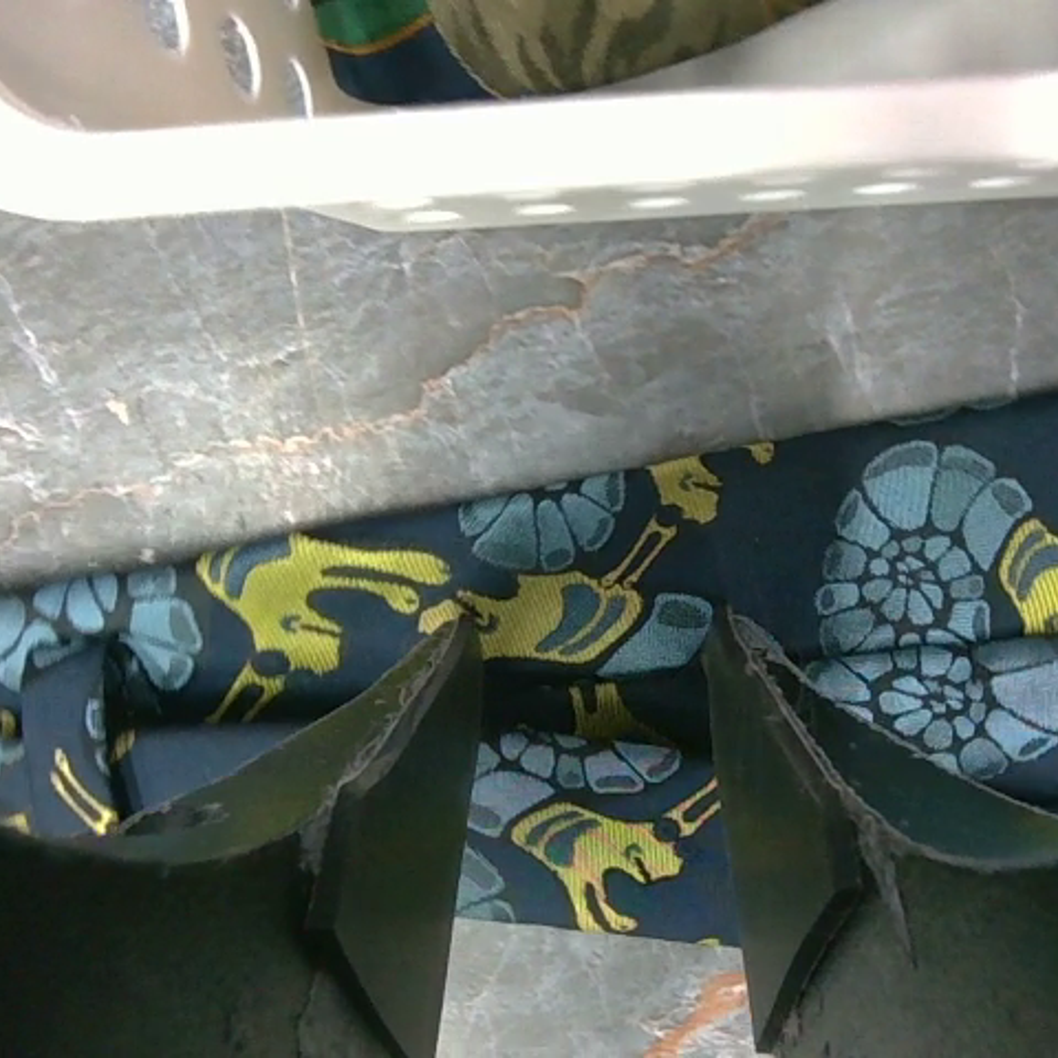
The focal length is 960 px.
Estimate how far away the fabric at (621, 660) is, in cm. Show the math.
Real size ≈ 7.9 cm
Endpoints: (588, 478), (672, 937)
Apparent size = √((672 − 588)² + (937 − 478)²) = 467 px
Distance from the camera = focal length × real size / apparent size = 960 × 7.9 / 467 = 16.2 cm
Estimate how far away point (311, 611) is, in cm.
15.4
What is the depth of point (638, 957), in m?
0.165
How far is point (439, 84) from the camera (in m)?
0.116
